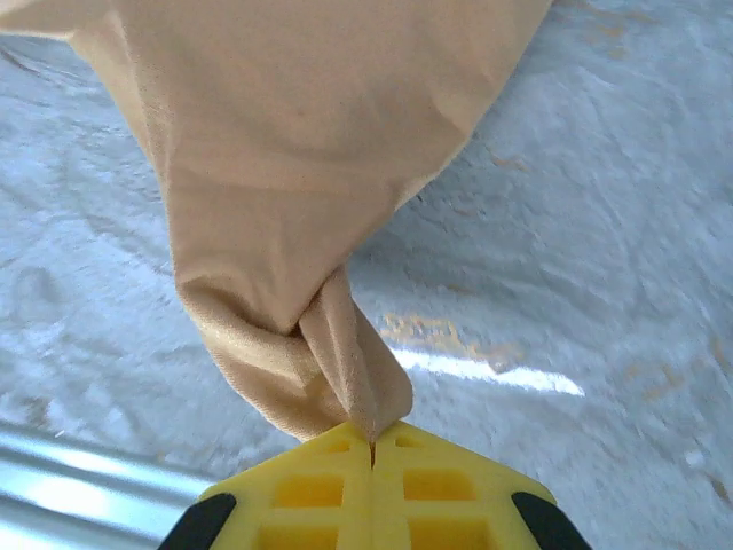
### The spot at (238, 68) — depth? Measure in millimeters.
156 millimetres

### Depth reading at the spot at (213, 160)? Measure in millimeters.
154 millimetres

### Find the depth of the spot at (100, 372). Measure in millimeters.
213 millimetres

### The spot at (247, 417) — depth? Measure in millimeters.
195 millimetres

